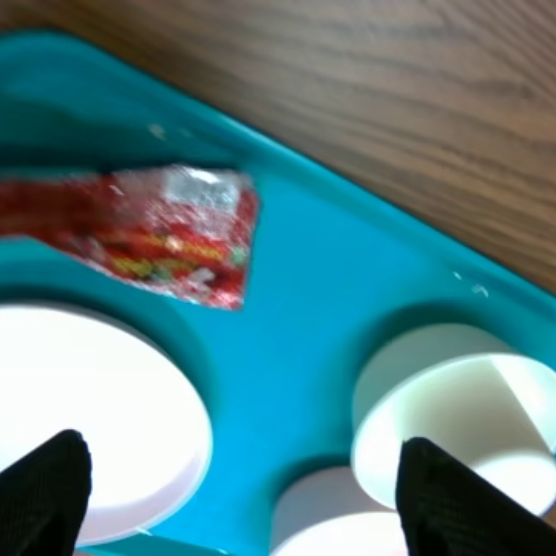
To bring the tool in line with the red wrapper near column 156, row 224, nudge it left.
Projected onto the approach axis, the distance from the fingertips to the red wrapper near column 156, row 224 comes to 14.5 centimetres.
